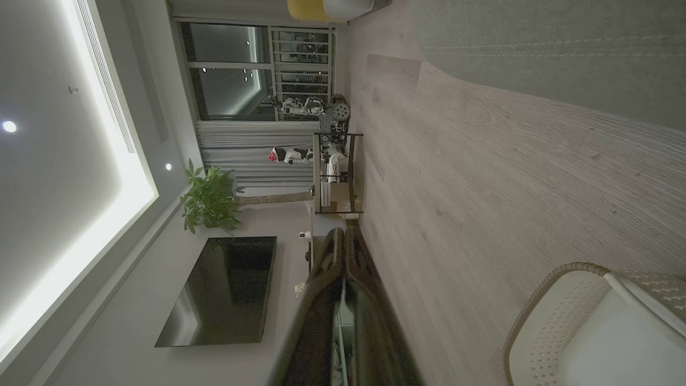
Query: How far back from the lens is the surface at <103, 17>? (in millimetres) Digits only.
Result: 2581
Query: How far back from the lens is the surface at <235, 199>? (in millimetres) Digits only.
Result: 3161
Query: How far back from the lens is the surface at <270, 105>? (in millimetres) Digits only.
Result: 3984
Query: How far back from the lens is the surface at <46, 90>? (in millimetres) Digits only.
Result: 2120
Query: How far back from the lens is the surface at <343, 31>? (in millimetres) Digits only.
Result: 3439
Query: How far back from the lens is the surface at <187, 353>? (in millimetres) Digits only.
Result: 1900
